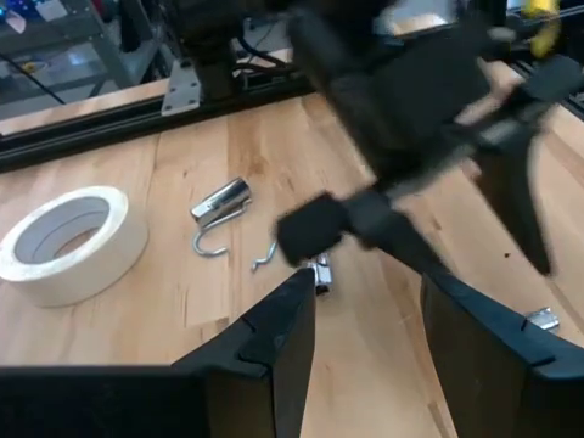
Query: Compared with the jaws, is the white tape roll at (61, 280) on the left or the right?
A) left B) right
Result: A) left
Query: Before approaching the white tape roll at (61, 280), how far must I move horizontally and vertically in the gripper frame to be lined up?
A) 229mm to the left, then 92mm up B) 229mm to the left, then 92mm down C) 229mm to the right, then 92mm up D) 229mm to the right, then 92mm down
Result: B) 229mm to the left, then 92mm down
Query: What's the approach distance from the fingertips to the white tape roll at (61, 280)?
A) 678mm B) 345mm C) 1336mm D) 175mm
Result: D) 175mm
